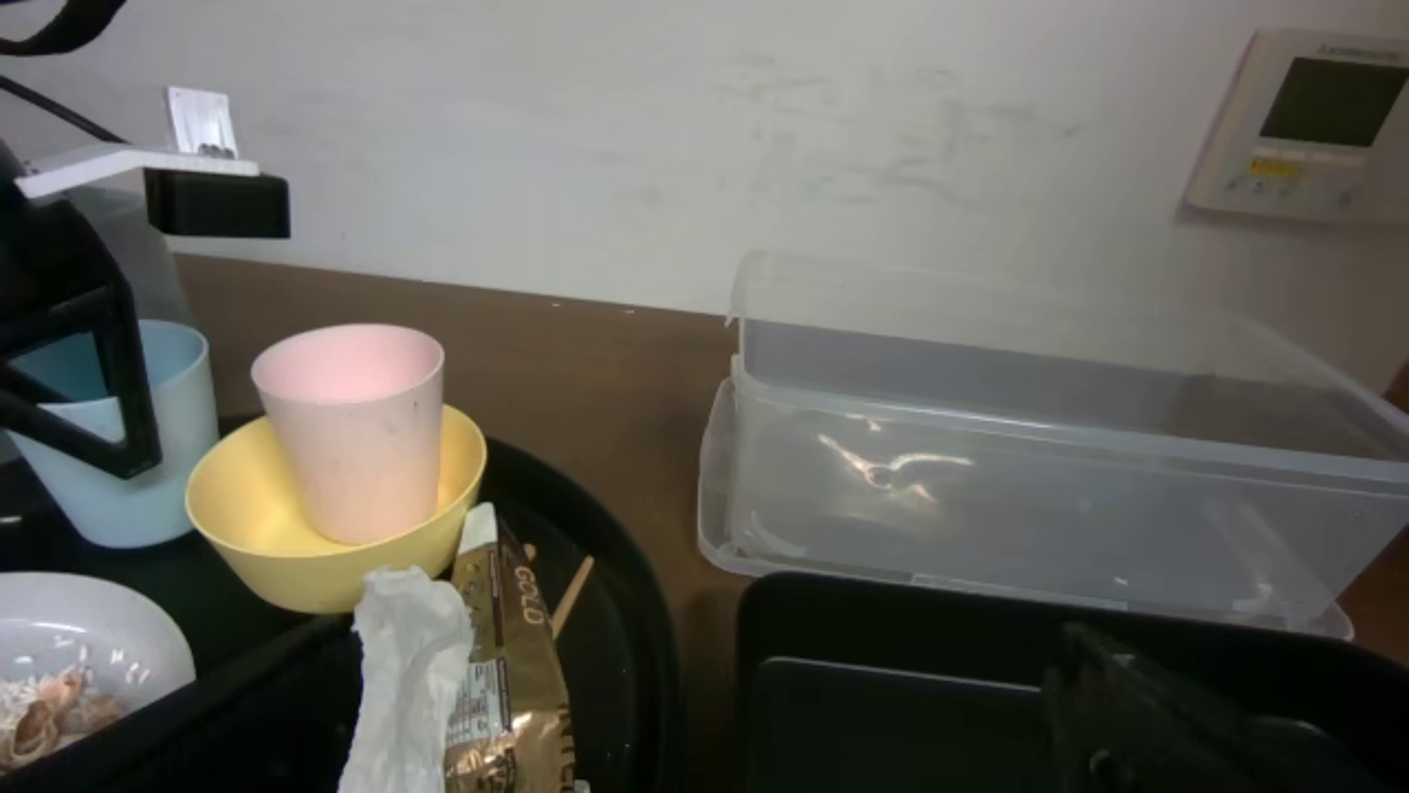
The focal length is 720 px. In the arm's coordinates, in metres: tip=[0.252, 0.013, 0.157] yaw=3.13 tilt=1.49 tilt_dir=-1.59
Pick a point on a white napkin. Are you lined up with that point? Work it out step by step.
White napkin: pixel (412, 628)
Where the gripper would land, going straight down: below the image
Offset right in the image ≈ -0.080 m
Offset up in the image ≈ 0.090 m
Image right, in the arm's axes = (cos(yaw), sin(yaw)) = (cos(3.13), sin(3.13)) = (-1.000, 0.012)
Image up, in the arm's axes = (-sin(yaw), cos(yaw)) = (-0.012, -1.000)
Move = offset right · image right + offset up · image up = -0.080 · (-1.000, 0.012) + 0.090 · (-0.012, -1.000) = (0.079, -0.091) m
Goal = tip + move = (0.252, 0.013) + (0.079, -0.091) = (0.331, -0.078) m
Distance to move = √(0.079² + (-0.091)²) = 0.121 m
Lined up (within 0.02 m)? 0.121 ≥ 0.02, so no
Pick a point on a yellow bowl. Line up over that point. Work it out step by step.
Yellow bowl: pixel (300, 569)
Where the gripper would land, going straight down: below the image
Offset right in the image ≈ -0.139 m
Offset up in the image ≈ 0.132 m
Image right, in the arm's axes = (cos(yaw), sin(yaw)) = (cos(3.13), sin(3.13)) = (-1.000, 0.012)
Image up, in the arm's axes = (-sin(yaw), cos(yaw)) = (-0.012, -1.000)
Move = offset right · image right + offset up · image up = -0.139 · (-1.000, 0.012) + 0.132 · (-0.012, -1.000) = (0.137, -0.134) m
Goal = tip + move = (0.252, 0.013) + (0.137, -0.134) = (0.389, -0.121) m
Distance to move = √(0.137² + (-0.134)²) = 0.192 m
Lined up before the move (within 0.02 m)? 0.192 ≥ 0.02, so no
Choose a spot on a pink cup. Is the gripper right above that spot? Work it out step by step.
Pink cup: pixel (348, 375)
Where the gripper would land, going straight down: below the image
Offset right in the image ≈ -0.157 m
Offset up in the image ≈ 0.227 m
Image right, in the arm's axes = (cos(yaw), sin(yaw)) = (cos(3.13), sin(3.13)) = (-1.000, 0.012)
Image up, in the arm's axes = (-sin(yaw), cos(yaw)) = (-0.012, -1.000)
Move = offset right · image right + offset up · image up = -0.157 · (-1.000, 0.012) + 0.227 · (-0.012, -1.000) = (0.154, -0.229) m
Goal = tip + move = (0.252, 0.013) + (0.154, -0.229) = (0.406, -0.216) m
Distance to move = √(0.154² + (-0.229)²) = 0.276 m
Lined up (within 0.02 m)? 0.276 ≥ 0.02, so no
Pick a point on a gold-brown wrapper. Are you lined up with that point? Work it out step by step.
Gold-brown wrapper: pixel (511, 719)
Where the gripper would land, going straight down: below the image
Offset right in the image ≈ -0.048 m
Offset up in the image ≈ 0.079 m
Image right, in the arm's axes = (cos(yaw), sin(yaw)) = (cos(3.13), sin(3.13)) = (-1.000, 0.012)
Image up, in the arm's axes = (-sin(yaw), cos(yaw)) = (-0.012, -1.000)
Move = offset right · image right + offset up · image up = -0.048 · (-1.000, 0.012) + 0.079 · (-0.012, -1.000) = (0.047, -0.080) m
Goal = tip + move = (0.252, 0.013) + (0.047, -0.080) = (0.299, -0.067) m
Distance to move = √(0.047² + (-0.080)²) = 0.093 m
Lined up (within 0.02 m)? 0.093 ≥ 0.02, so no
